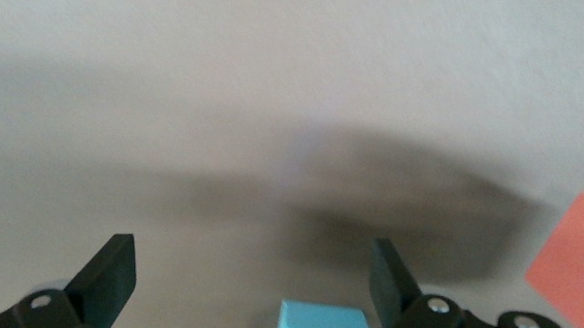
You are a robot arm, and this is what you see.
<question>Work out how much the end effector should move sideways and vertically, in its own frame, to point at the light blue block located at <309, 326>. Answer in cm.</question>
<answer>The alignment correction needed for the light blue block located at <309, 326> in the tool frame is 3.0 centimeters to the right and 9.0 centimeters down.</answer>
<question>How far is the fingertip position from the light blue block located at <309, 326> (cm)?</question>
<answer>It's 12.9 centimeters.</answer>
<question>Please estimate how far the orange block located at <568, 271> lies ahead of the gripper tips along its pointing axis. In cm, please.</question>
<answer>Close to 6.8 centimeters.</answer>
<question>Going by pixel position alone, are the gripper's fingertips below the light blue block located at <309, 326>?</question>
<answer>No.</answer>
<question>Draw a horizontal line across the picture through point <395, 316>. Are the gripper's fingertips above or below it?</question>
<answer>In the picture, the gripper's fingertips are above point <395, 316>.</answer>
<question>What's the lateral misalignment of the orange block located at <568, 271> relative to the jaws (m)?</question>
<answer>Roughly 0.182 meters to the right for the orange block located at <568, 271>.</answer>
